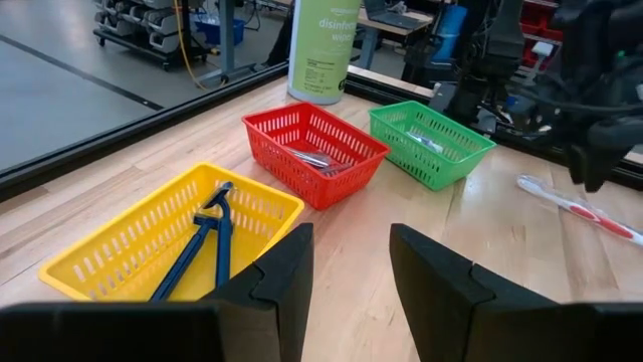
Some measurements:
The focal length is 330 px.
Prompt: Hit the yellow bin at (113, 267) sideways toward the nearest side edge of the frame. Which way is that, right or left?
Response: Left.

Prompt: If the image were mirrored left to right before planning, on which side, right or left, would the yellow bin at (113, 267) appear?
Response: Right.

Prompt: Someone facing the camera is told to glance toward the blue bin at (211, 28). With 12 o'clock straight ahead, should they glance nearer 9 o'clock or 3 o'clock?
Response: 3 o'clock.

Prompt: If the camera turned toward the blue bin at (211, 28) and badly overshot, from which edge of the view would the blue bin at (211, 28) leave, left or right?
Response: Right.

